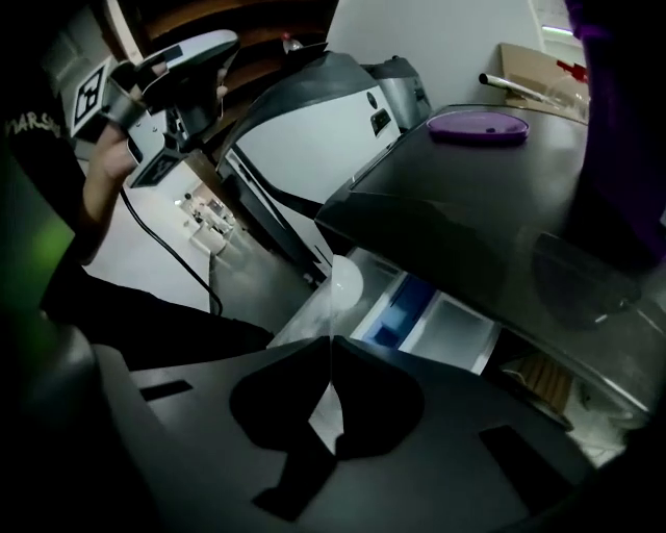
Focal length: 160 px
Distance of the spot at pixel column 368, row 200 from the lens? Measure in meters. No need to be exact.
0.15
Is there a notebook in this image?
No.
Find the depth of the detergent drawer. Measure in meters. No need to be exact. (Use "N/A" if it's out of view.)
0.12
